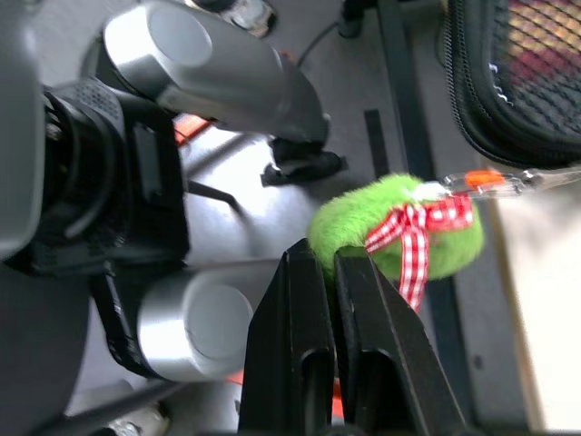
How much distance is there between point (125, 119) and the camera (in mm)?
214

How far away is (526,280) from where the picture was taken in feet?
0.492

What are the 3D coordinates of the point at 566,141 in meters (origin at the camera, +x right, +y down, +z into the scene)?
(0.111, -0.030, 0.140)

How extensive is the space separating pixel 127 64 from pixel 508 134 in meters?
0.249

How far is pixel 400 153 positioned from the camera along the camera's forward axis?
0.868m

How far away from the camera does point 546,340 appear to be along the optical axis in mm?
148

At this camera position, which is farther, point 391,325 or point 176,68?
point 176,68

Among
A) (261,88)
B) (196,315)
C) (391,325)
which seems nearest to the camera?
(391,325)

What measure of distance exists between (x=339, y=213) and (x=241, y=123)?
0.301 metres

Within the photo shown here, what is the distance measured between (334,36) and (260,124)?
66.2 centimetres

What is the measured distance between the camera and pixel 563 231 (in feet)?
0.488

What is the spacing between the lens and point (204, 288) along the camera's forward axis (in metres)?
0.261

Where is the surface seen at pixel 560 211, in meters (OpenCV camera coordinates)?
(0.116, -0.003, 0.149)

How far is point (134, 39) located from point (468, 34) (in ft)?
0.727

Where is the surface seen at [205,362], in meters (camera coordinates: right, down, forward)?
(-0.057, 0.103, 0.254)

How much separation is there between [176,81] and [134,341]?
0.196 metres

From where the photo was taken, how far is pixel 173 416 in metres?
0.912

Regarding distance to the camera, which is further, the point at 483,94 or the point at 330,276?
the point at 483,94

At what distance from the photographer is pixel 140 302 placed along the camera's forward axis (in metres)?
0.257

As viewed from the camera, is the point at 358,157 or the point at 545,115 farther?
the point at 358,157

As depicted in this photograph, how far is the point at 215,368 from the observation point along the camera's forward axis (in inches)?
10.21

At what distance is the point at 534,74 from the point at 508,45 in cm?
1.6

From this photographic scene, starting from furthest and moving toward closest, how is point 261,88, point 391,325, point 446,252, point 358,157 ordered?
point 358,157 → point 261,88 → point 446,252 → point 391,325
